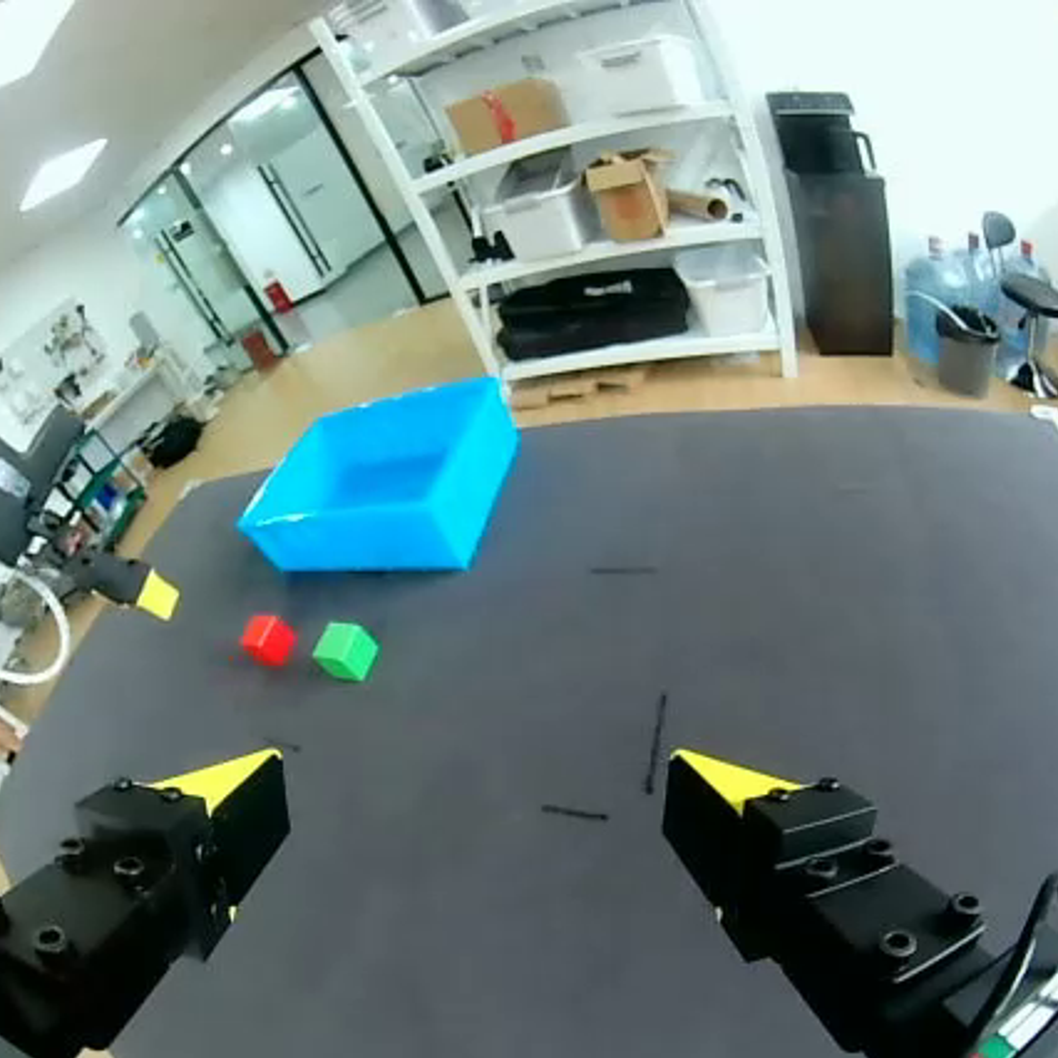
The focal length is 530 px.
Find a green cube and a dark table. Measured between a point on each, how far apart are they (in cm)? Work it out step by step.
Green cube: pixel (343, 651), depth ≈ 35.8 cm
Dark table: pixel (845, 646), depth ≈ 24.5 cm
Difference across the image ≈ 30.2 cm
Depth difference = 35.8 − 24.5 = 11.3 cm
Total distance = √(difference across the image² + depth difference²) = √(30.2² + 11.3²) = 32.2 cm
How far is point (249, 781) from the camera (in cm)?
9.0
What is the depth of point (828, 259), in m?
1.231
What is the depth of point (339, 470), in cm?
55.9
